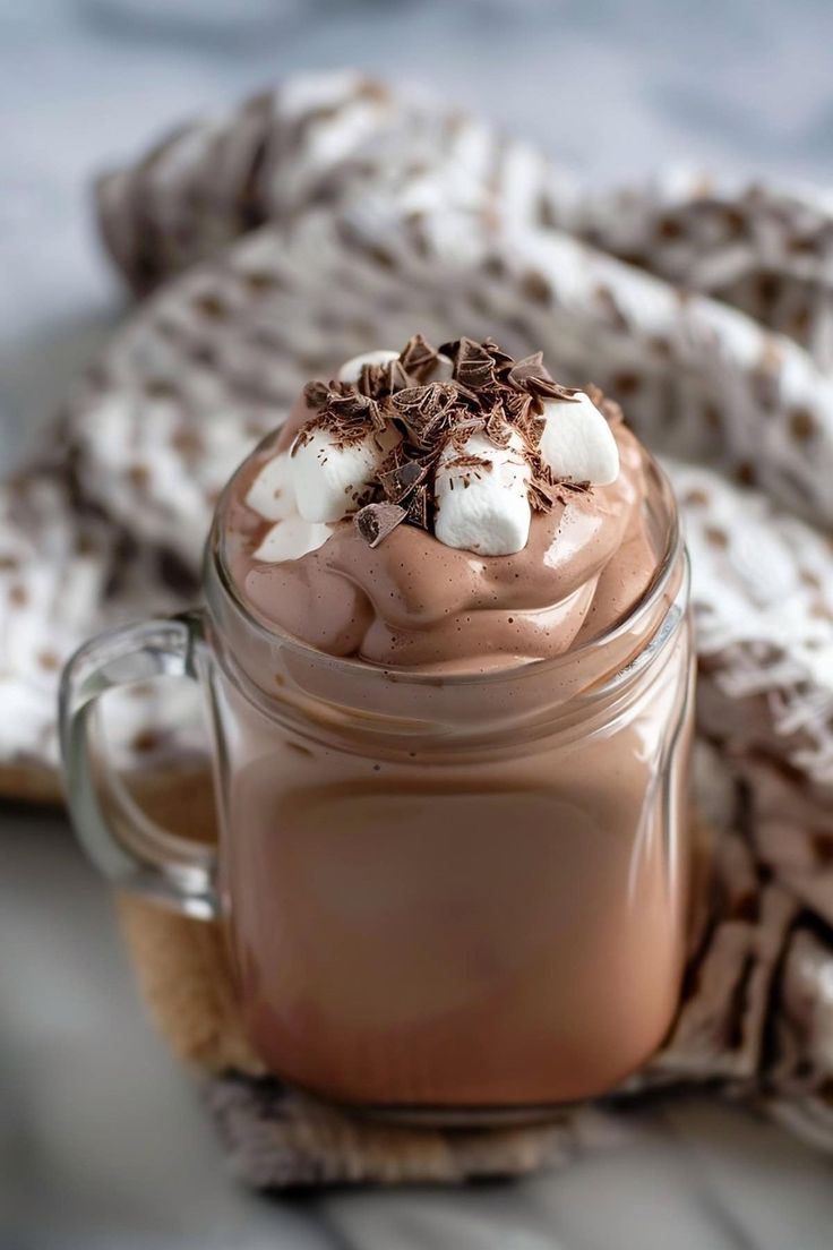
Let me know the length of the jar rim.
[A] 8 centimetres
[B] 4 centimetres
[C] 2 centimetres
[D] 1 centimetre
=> A
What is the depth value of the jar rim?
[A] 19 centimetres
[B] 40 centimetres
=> B
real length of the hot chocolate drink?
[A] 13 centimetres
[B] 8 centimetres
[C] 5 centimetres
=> A
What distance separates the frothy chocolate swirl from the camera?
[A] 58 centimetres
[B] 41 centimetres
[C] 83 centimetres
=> B
